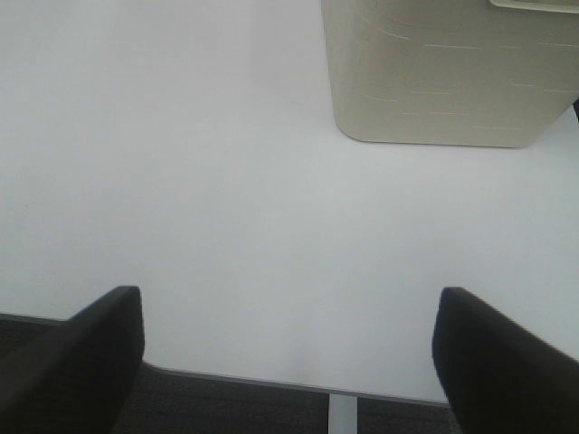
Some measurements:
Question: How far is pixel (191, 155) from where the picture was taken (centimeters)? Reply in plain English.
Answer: It's roughly 43.6 cm from the lens.

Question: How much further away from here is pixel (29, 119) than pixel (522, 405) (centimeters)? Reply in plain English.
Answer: Pixel (29, 119) sits 35.9 cm further back.

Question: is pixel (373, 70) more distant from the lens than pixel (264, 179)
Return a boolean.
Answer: False

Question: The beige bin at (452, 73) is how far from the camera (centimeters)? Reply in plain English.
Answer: Its depth is about 36.6 cm.

